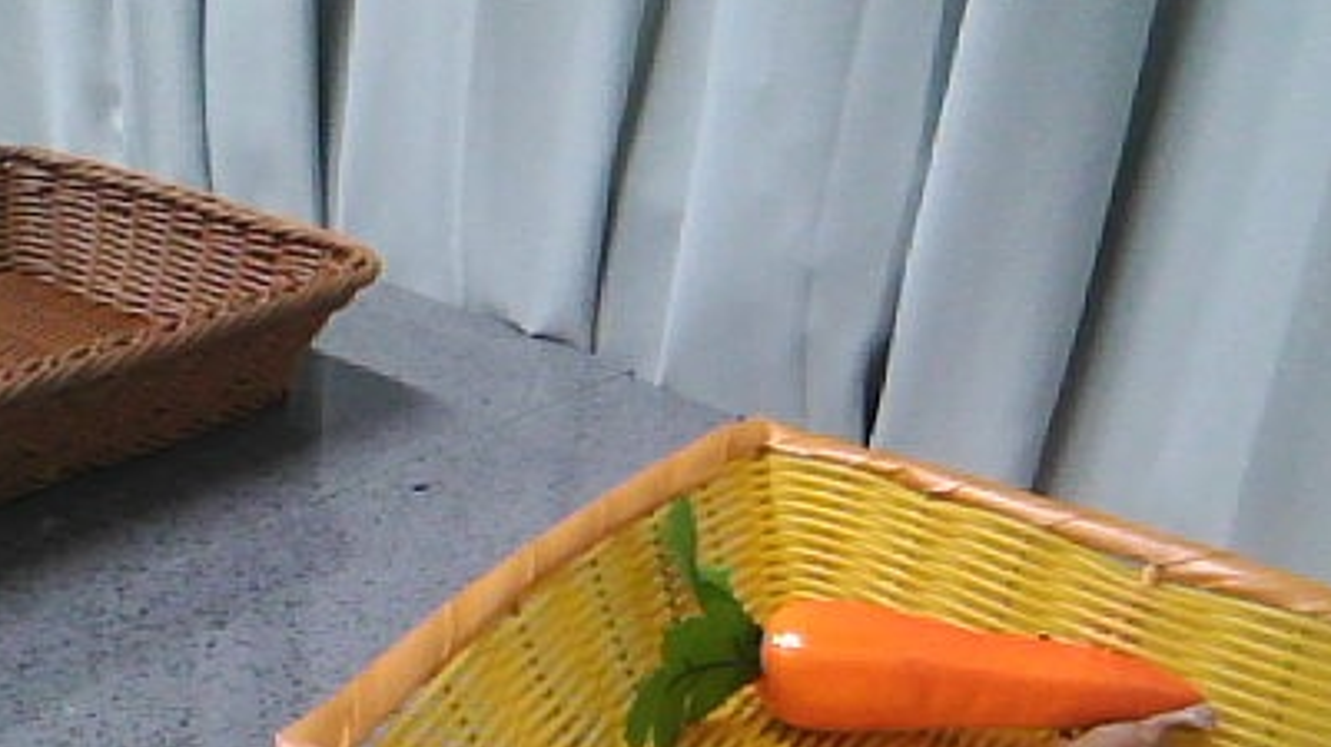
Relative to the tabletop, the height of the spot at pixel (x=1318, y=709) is 1.6 inches.
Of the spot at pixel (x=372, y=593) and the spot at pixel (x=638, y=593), the spot at pixel (x=372, y=593) is lower.
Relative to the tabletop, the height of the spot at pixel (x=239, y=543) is 0.0 inches.
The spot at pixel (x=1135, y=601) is 2.0 inches above the tabletop.
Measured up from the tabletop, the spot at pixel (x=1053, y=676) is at 1.6 inches.
